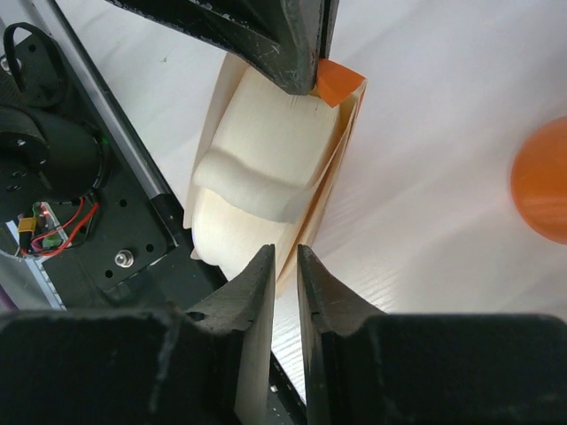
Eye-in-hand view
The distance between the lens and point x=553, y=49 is 23.6 centimeters.
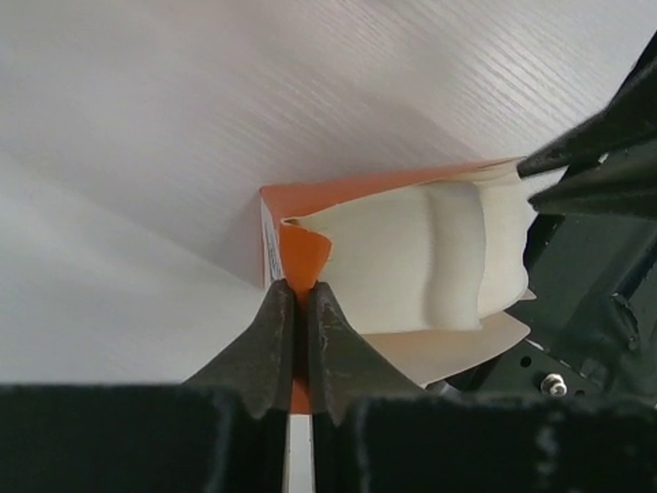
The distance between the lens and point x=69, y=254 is 25.0 centimeters.
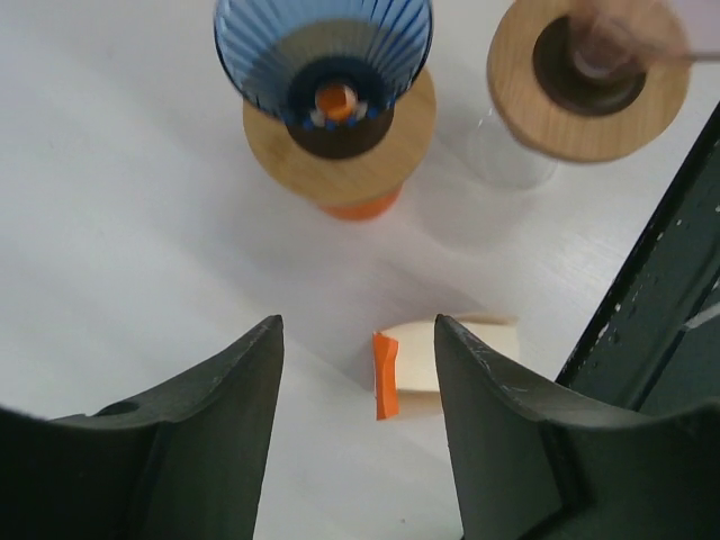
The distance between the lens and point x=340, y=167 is 26.9 centimeters.
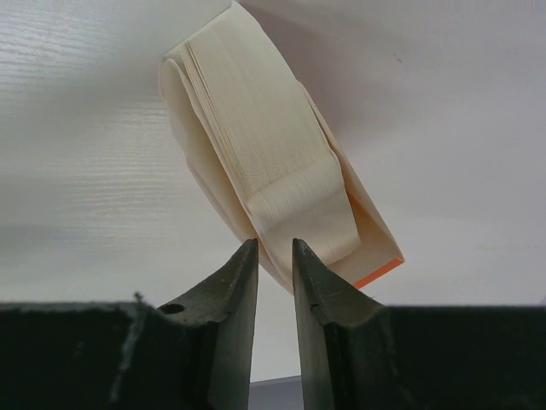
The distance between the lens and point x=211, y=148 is 16.3 centimeters.
